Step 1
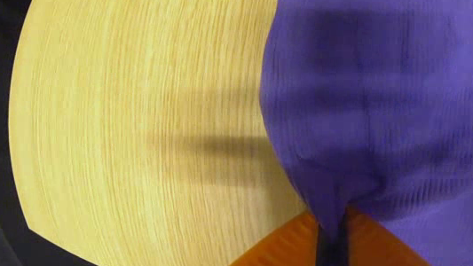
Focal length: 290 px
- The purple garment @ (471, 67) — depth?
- 12.5 centimeters.
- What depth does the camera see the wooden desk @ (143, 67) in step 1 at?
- 20.3 centimeters.
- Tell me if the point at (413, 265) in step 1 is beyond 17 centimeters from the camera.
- Nope.
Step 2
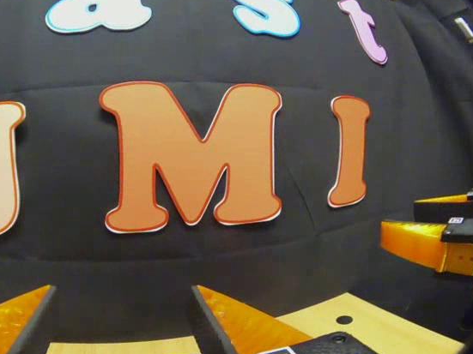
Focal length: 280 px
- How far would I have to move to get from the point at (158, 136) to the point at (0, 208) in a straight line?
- 36.4 centimeters.
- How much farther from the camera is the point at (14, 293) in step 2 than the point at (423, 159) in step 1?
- 27.3 centimeters.
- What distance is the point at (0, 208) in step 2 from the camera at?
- 38.8 centimeters.
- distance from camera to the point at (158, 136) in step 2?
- 47.7 centimeters.
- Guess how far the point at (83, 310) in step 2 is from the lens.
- 48.6 centimeters.
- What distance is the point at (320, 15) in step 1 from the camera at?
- 15.8 centimeters.
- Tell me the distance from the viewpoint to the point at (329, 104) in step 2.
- 62.7 centimeters.
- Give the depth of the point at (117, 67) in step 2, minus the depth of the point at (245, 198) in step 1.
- 27.6 centimeters.
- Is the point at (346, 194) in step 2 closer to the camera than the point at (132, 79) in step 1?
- Nope.
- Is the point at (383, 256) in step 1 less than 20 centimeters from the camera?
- Yep.
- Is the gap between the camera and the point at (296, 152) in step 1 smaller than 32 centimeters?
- Yep.
